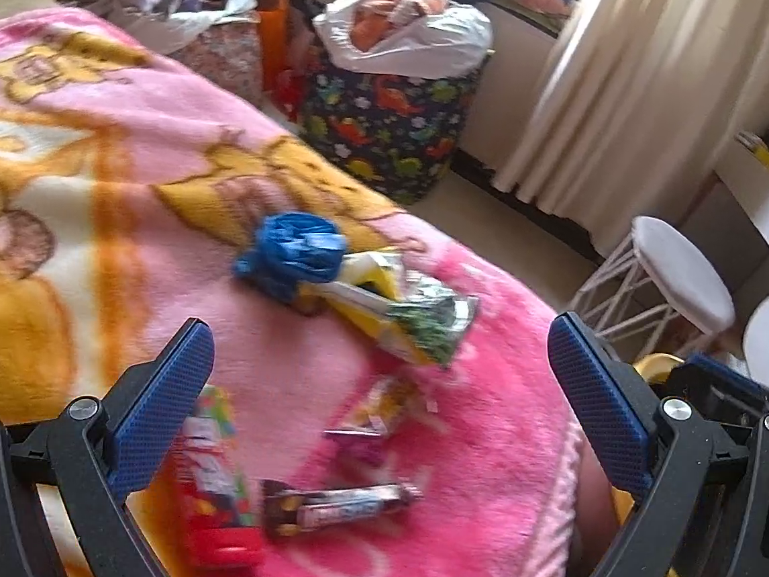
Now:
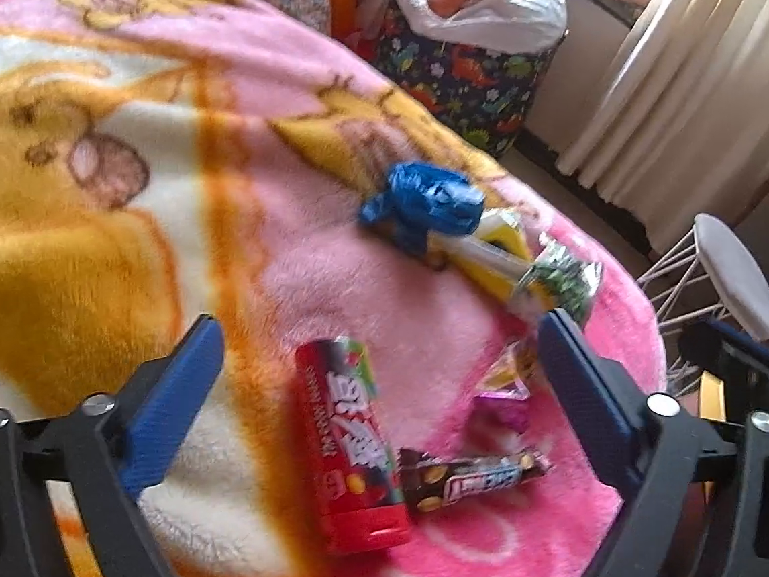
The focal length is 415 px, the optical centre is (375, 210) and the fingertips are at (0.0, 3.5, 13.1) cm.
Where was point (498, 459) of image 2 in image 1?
[356, 490]
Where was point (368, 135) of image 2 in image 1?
[245, 191]
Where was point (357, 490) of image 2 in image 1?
[208, 513]
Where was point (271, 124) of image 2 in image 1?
[155, 189]
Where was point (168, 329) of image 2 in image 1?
[63, 379]
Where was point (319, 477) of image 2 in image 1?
[182, 501]
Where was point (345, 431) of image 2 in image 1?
[195, 463]
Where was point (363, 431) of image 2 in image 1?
[213, 463]
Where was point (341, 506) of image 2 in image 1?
[195, 526]
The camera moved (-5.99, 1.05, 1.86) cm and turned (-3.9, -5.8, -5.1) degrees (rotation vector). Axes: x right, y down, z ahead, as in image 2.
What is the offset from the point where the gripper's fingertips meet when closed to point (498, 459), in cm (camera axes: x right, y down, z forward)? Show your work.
Same point in image 1: (356, 490)
Lens distortion: too large to triangulate
Depth ~ 16.1 cm
Right of the camera ~ 5.7 cm
Down from the camera ~ 11.5 cm
From the fingertips = (right, down, depth) - fingertips = (5.7, 11.5, 16.1) - (0.0, 3.5, 13.1) = (5.7, 8.0, 3.0) cm
Between the fingers? no
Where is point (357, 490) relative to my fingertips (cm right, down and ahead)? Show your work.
Same point in image 1: (208, 513)
Lens distortion: too large to triangulate
Depth ~ 12.2 cm
Right of the camera ~ -0.6 cm
Down from the camera ~ 9.9 cm
From the fingertips = (right, down, depth) - fingertips = (-0.6, 9.9, 12.2) - (0.0, 3.5, 13.1) = (-0.6, 6.4, -0.9) cm
Between the fingers? no
